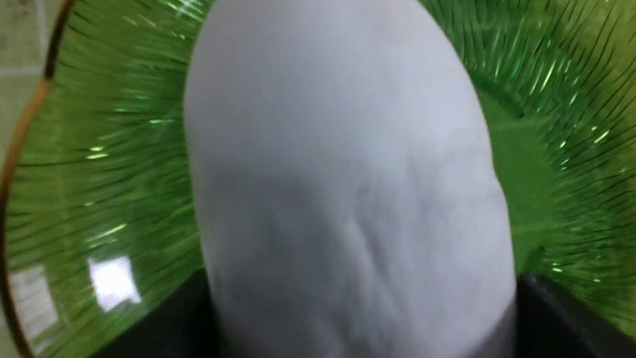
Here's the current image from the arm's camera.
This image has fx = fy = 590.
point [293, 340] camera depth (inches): 3.6
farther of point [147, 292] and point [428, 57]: point [147, 292]
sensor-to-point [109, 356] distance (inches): 3.4
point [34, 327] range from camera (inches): 6.2
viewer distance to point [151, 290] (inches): 7.5
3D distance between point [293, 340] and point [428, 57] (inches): 2.0
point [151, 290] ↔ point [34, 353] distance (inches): 1.6
